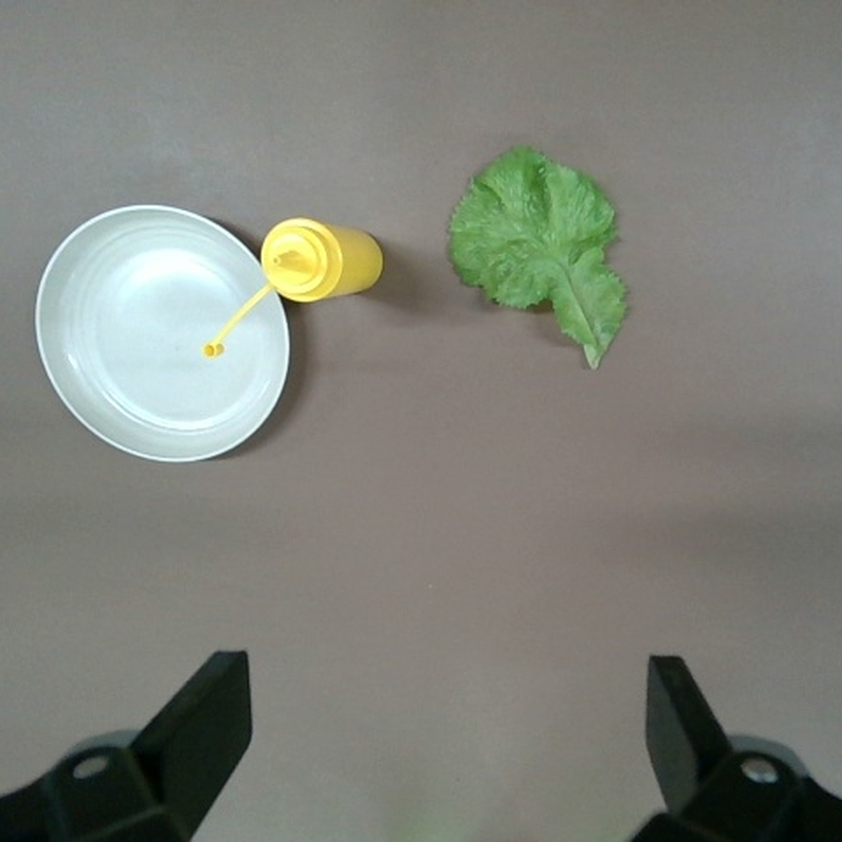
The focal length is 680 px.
Query: Estimate how far the leaf at (x=532, y=227) sits to the left or right of the gripper tips. Answer in inches.
Result: 1.5in to the right
Query: How much more forward travel do the fingers need to be level with the leaf at (x=532, y=227)? Answer in inches.
Result: Roughly 14.4in
